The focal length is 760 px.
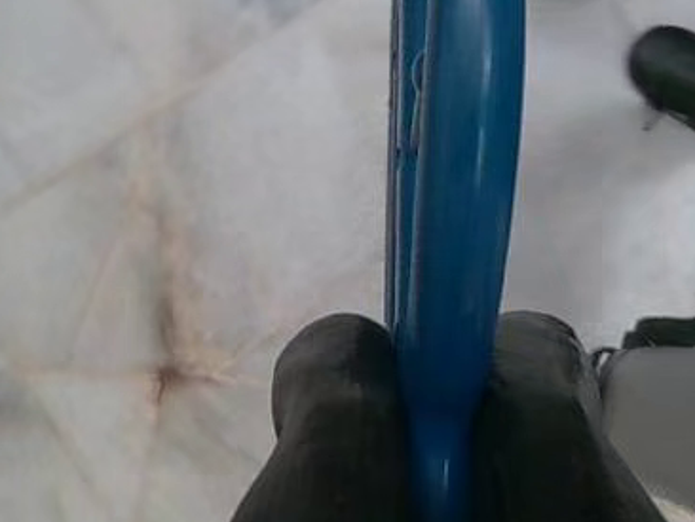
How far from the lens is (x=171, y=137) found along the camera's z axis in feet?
2.307

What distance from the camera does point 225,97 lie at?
702mm

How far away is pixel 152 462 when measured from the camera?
2.267ft

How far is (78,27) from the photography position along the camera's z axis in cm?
71.5

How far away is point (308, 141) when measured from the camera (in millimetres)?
695

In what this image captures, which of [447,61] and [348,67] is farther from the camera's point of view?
[348,67]

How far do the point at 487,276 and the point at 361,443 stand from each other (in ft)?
0.062

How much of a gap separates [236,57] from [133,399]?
32.7 cm

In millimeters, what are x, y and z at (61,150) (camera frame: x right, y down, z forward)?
(-264, -100, 710)

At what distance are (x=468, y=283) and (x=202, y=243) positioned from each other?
0.645 metres

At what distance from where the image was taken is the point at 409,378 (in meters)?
0.072

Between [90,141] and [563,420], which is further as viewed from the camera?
[90,141]

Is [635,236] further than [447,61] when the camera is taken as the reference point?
Yes

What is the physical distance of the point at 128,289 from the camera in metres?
0.699

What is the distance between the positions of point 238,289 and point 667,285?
1.256 feet

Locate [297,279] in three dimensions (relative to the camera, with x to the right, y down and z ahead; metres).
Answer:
(-0.046, 0.019, 0.690)

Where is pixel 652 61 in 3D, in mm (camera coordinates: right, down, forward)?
(260, -169, 654)

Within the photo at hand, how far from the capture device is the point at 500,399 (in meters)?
0.072

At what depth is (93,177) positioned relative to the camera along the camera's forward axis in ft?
2.317

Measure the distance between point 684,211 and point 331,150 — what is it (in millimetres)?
316

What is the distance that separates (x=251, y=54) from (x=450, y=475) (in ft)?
2.205
